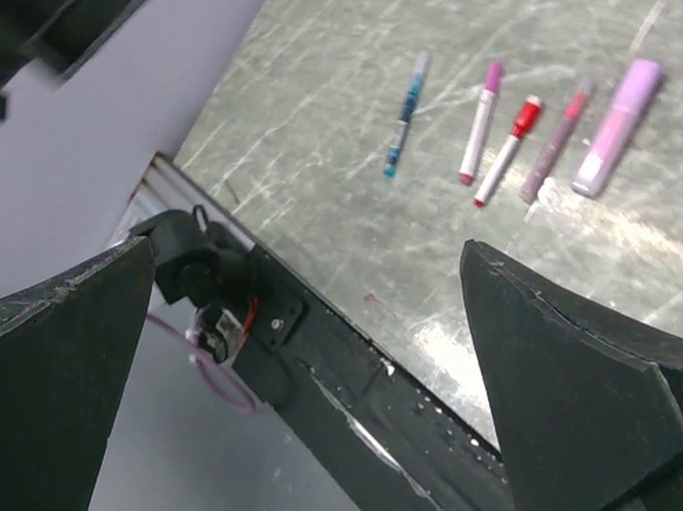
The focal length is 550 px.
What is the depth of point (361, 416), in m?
0.504
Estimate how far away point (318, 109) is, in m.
0.664
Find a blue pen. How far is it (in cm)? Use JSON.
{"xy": [420, 66], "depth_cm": 59.0}
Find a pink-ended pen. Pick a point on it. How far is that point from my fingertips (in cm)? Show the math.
Where the fingertips would meet: at (303, 255), depth ≈ 14.9 cm
Pink-ended pen: at (495, 72), depth ≈ 52.7 cm
Ahead = object depth - fingertip depth = 52.7 - 14.9 = 37.8 cm
Right of the fingertips ≈ 17.3 cm
Down from the fingertips ≈ -13.0 cm
Distance = √(ahead² + right² + down²) = √(37.8² + 17.3² + (-13.0)²) = 43.6 cm
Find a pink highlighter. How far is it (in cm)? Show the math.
Location: (639, 86)
Edge pixels: (581, 192), (652, 61)
Span in pixels = √((652 - 581)² + (192 - 61)²) = 149 px
Actual span ≈ 11.8 cm
Depth = focal length × actual span / span in pixels = 550 × 11.8 / 149 = 43.6 cm
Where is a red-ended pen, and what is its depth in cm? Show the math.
Location: (528, 113)
Edge pixels: (480, 206), (537, 97)
Span in pixels = √((537 - 480)² + (206 - 97)²) = 123 px
Actual span ≈ 11.0 cm
Depth = focal length × actual span / span in pixels = 550 × 11.0 / 123 = 49.2 cm
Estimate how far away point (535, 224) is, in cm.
46.6
